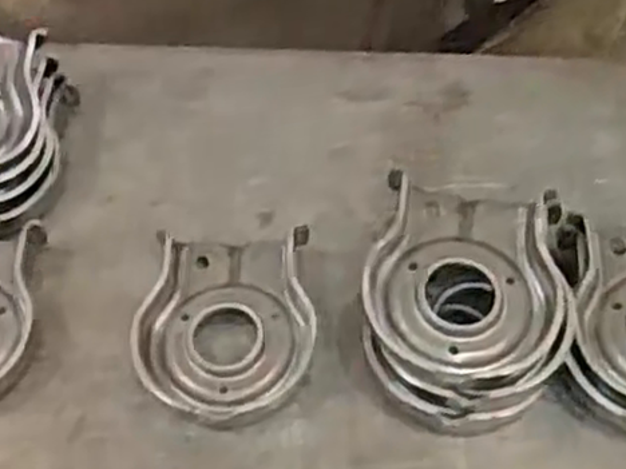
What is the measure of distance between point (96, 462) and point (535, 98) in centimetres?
39.2

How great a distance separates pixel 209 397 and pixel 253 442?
36 millimetres

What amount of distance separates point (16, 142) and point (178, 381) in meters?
0.191

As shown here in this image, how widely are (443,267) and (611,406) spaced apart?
0.373 ft

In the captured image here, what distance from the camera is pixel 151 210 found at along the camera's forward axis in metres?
0.629

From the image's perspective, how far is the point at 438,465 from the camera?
50.9cm

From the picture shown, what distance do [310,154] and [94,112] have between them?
0.161 metres

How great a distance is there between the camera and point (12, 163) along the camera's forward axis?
59.0 centimetres

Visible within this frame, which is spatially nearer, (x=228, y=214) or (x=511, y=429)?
(x=511, y=429)

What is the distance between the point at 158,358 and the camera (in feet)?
1.802

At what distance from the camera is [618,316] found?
54.4 cm

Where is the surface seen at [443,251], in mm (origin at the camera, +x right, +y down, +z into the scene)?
(73, 10, 541)

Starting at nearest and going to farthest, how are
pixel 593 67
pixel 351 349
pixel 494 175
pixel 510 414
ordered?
pixel 510 414 → pixel 351 349 → pixel 494 175 → pixel 593 67

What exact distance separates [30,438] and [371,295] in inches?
8.19

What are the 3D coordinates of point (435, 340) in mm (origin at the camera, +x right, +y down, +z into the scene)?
(66, 57, 517)

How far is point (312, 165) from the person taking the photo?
0.659m

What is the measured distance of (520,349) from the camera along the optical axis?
1.661 feet

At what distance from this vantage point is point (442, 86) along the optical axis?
2.313ft

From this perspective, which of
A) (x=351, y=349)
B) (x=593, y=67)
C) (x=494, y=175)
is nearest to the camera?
(x=351, y=349)

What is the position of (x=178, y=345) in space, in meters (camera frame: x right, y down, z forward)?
(-0.079, 0.065, 0.551)

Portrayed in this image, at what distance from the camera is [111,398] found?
1.761 feet

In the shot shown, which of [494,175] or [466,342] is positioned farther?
[494,175]

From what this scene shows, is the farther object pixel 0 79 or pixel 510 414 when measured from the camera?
pixel 0 79
